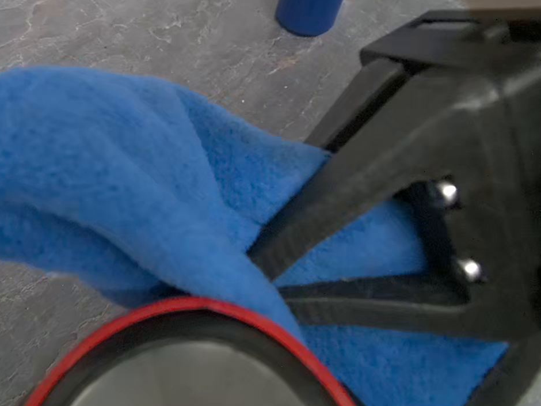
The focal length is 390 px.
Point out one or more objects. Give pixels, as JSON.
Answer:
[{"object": "cloth", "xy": [102, 167]}]

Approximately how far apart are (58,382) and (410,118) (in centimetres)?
8.8

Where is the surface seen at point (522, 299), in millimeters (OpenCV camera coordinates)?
(57, 21, 108)

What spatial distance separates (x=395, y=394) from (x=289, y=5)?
37.6 centimetres

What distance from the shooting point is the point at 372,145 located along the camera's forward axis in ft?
0.32

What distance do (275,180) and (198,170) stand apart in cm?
2.2

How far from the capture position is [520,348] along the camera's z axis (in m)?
0.12

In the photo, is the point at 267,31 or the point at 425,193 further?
the point at 267,31

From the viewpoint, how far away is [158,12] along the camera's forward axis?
0.41 metres

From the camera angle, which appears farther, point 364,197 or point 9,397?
point 9,397

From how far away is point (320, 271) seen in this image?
0.12m

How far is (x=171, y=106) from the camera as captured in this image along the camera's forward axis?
0.10 meters

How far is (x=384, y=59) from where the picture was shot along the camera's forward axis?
0.416 ft

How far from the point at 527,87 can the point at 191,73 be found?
33.4cm

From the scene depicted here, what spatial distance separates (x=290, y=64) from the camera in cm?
40.7

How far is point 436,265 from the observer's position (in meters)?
0.12

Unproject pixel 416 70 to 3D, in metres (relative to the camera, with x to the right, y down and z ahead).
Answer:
(0.038, -0.034, 0.113)

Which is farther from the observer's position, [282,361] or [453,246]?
[453,246]
